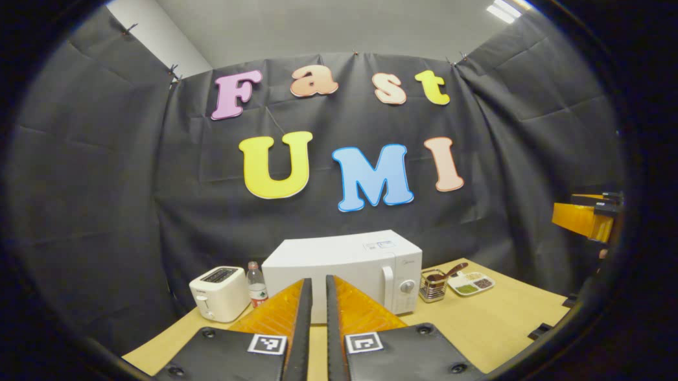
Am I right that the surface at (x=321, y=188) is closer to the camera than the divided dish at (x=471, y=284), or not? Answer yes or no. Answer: No
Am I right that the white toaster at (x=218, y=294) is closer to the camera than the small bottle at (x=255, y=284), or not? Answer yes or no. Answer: Yes
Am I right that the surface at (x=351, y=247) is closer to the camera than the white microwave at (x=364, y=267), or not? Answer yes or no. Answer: No
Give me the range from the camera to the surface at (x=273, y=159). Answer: 91.2 centimetres
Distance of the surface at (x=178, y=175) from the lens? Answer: 80.4 centimetres
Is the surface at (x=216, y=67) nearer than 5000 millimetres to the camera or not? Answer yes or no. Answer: Yes
